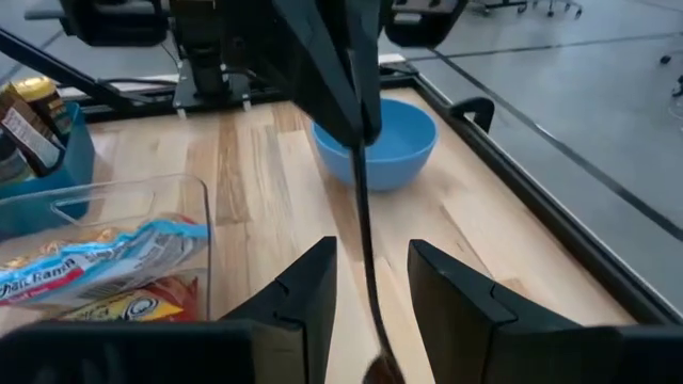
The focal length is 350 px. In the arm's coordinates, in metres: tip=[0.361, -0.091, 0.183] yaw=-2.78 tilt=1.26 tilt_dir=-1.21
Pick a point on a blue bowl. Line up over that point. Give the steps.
Blue bowl: pixel (401, 117)
Where the gripper would land: below the picture
Offset right in the picture ≈ 0.069 m
Offset up in the picture ≈ 0.350 m
Picture right, in the arm's axes = (cos(yaw), sin(yaw)) = (cos(-2.78), sin(-2.78)) = (-0.935, -0.354)
Picture up, in the arm's axes = (-sin(yaw), cos(yaw)) = (0.354, -0.935)
Move = offset right · picture right + offset up · picture up = 0.069 · (-0.935, -0.354) + 0.350 · (0.354, -0.935) = (0.059, -0.352) m
Goal = tip + move = (0.361, -0.091) + (0.059, -0.352) = (0.420, -0.443) m
Length of the move = √(0.059² + (-0.352)²) = 0.357 m
Lined up to begin with (within 0.02 m)? 0.357 ≥ 0.02, so no
